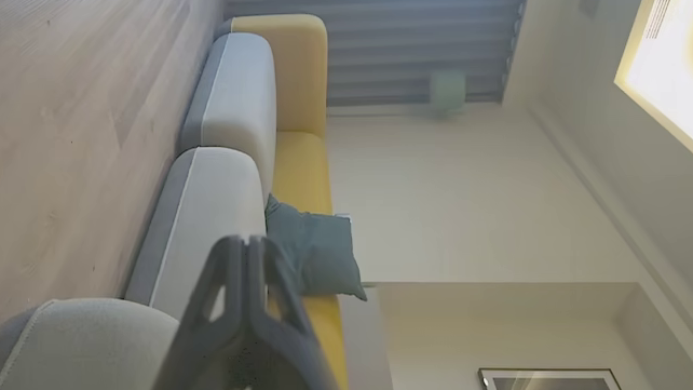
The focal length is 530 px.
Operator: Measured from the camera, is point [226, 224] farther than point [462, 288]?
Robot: No.
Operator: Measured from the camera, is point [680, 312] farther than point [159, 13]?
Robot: Yes.
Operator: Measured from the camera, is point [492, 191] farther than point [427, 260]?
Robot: Yes.
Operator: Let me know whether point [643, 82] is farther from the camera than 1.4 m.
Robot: Yes.
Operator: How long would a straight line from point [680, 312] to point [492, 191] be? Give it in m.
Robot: Roughly 1.04 m.
